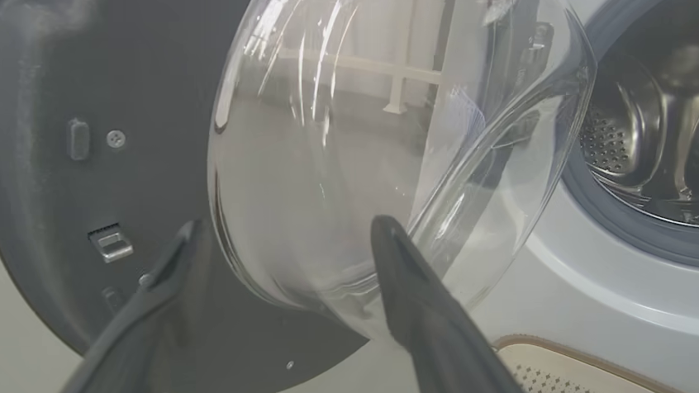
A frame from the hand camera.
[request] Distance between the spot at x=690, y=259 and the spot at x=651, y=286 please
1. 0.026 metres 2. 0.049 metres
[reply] 2
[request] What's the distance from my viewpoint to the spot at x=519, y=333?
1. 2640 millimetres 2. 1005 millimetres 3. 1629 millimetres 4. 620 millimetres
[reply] 4
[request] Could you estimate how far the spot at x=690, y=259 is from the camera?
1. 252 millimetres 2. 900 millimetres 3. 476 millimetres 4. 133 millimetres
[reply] 3
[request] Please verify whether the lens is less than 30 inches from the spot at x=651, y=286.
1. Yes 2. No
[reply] 1
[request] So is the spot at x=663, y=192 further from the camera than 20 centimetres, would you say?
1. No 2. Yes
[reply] 2
